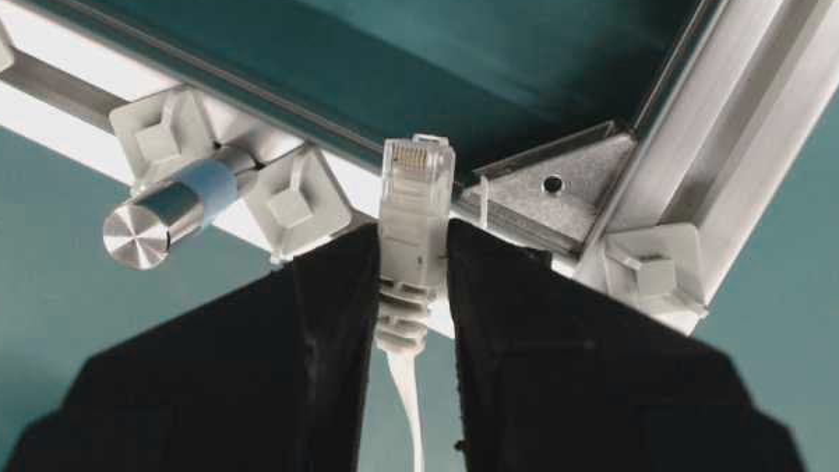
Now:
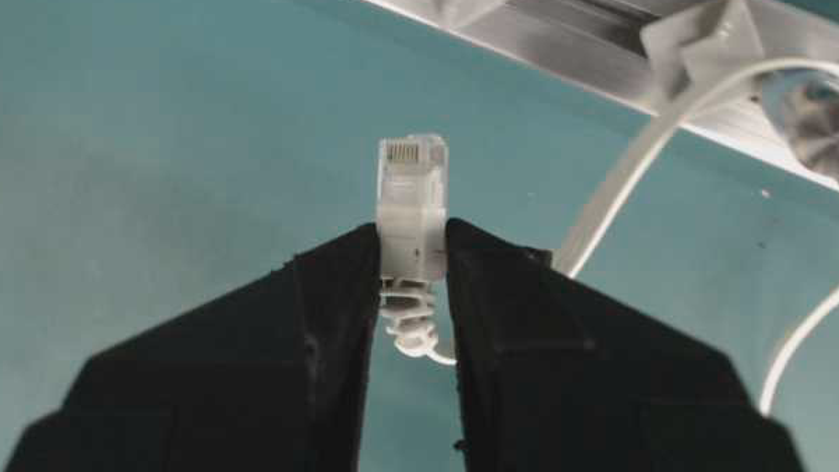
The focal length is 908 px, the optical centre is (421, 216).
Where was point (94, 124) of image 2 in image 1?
out of view
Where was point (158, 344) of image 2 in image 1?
on the gripper
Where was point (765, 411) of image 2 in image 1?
hidden
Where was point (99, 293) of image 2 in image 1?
out of view
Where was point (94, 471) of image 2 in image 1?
on the gripper
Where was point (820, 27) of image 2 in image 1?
[260, 120]
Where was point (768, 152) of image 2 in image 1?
[227, 225]
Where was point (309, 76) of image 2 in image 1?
out of view
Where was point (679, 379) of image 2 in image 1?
on the gripper
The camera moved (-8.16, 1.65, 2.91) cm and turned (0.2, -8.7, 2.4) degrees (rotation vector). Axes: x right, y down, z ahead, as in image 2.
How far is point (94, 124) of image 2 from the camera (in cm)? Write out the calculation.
Same point in image 1: out of view, so can't triangulate
Estimated depth: about 25.5 cm
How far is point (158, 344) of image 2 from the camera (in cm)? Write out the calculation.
Same point in image 1: it moves with the camera, so can't triangulate
Estimated depth: about 8.9 cm
